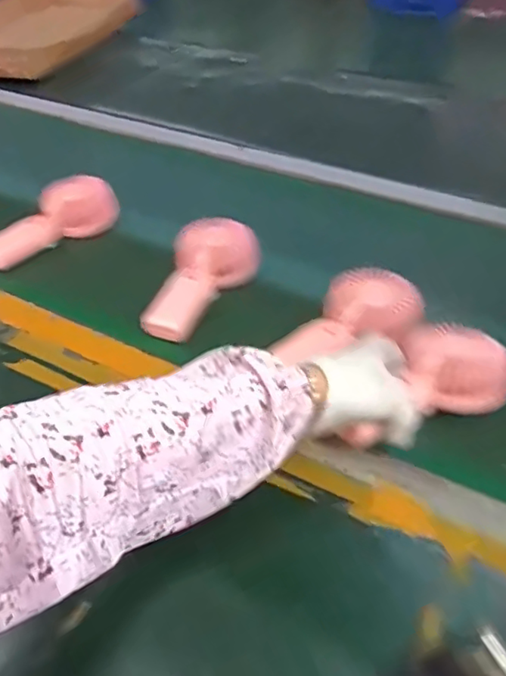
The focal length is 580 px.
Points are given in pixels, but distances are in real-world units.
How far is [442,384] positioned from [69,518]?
1.108 feet

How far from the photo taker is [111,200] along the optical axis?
0.74 m

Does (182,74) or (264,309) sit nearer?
(264,309)

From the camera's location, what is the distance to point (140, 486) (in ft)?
1.20

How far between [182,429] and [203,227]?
0.37 m

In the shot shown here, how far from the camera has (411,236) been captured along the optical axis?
0.73m

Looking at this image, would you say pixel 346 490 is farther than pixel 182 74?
No

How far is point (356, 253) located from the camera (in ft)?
2.45

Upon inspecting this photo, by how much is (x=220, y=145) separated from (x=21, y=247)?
37.6cm

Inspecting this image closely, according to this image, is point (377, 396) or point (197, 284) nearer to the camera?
point (377, 396)

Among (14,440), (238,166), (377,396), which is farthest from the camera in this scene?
(238,166)

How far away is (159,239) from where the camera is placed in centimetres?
80.1

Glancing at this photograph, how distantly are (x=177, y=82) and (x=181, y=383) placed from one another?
2.962ft

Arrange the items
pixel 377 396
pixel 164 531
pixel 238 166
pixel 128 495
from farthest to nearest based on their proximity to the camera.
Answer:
pixel 238 166
pixel 377 396
pixel 164 531
pixel 128 495

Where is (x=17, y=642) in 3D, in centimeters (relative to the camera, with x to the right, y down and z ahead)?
(-16.4, 21.2, 38.4)

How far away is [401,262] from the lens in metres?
0.74

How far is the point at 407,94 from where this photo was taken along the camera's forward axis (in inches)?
43.14

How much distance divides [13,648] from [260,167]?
698 millimetres

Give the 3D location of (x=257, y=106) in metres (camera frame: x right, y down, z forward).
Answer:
(0.005, -0.429, 1.105)

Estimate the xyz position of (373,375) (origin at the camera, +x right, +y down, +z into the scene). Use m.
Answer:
(0.089, 0.029, 0.456)

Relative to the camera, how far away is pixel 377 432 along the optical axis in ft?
1.58

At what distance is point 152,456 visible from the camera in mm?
364

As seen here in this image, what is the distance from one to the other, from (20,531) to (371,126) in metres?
1.02
